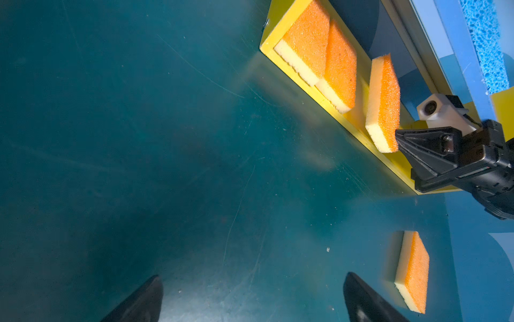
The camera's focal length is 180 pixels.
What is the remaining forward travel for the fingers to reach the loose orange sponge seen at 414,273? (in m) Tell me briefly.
0.142 m or so.
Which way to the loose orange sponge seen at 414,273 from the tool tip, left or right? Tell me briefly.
My answer: right.
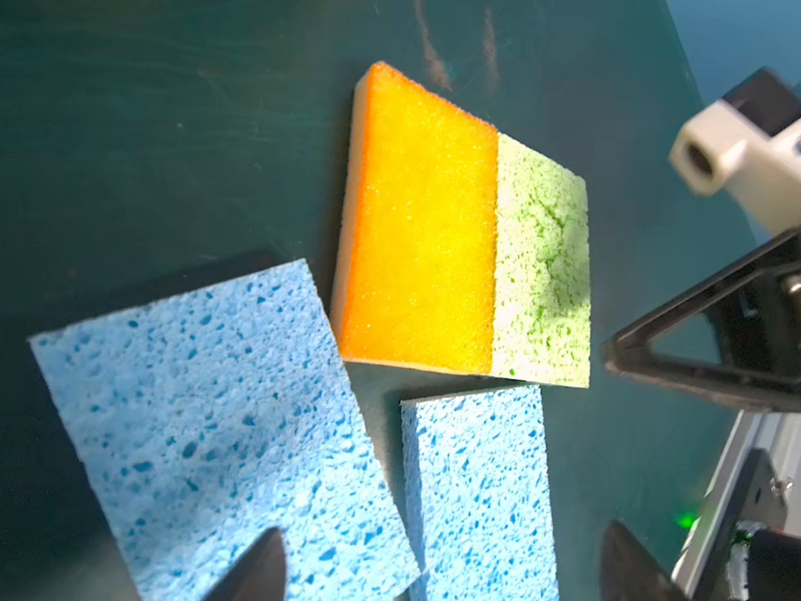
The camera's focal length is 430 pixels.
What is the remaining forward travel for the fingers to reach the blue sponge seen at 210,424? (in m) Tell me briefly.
0.038 m or so.
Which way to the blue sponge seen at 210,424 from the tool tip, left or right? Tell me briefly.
My answer: left.
